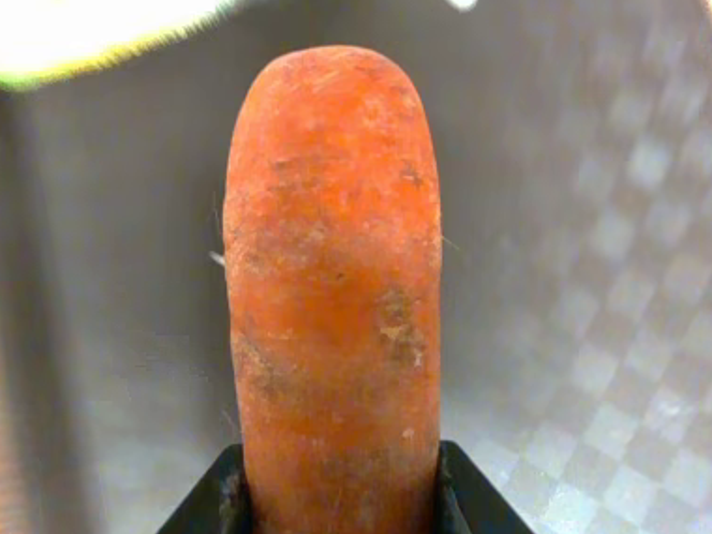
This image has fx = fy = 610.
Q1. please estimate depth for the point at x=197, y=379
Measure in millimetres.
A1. 174 mm

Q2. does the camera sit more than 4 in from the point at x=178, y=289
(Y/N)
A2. Y

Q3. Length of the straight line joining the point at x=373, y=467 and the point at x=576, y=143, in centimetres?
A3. 13.9 cm

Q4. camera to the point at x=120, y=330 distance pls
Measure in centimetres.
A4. 17.5 cm

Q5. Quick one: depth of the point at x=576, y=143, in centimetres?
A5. 18.5 cm

